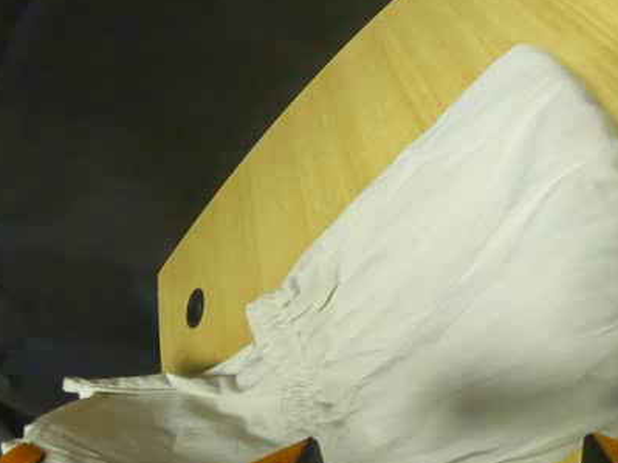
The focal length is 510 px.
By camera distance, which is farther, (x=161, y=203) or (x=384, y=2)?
(x=161, y=203)

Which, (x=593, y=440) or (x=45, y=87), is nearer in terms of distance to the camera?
(x=593, y=440)

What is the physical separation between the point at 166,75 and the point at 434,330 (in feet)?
1.354

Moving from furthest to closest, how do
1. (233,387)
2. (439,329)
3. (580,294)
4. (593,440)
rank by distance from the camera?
(233,387) > (439,329) > (580,294) > (593,440)

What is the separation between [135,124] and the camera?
538 millimetres

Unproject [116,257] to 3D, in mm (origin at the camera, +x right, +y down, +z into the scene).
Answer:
(-295, 43, 714)

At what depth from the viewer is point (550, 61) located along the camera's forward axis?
24.9cm

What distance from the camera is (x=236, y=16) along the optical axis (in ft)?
1.482

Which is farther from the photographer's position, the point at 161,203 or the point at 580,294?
the point at 161,203

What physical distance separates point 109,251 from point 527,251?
2.077ft

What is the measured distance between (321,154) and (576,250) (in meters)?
0.323

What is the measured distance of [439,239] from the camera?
11.40 inches

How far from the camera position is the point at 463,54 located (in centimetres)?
36.2

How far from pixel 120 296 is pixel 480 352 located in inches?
27.26

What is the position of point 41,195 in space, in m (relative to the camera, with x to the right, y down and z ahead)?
(-0.355, -0.051, 0.578)

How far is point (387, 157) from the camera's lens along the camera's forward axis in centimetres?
39.7

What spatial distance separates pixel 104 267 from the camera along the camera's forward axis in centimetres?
72.0

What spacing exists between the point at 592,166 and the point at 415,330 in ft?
0.460

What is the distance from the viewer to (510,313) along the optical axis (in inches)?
8.16

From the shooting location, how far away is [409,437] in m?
0.249

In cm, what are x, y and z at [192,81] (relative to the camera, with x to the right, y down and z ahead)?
(-13.4, -18.1, 51.0)

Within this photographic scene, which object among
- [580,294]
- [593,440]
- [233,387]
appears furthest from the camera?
[233,387]

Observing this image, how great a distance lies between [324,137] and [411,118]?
0.120 m
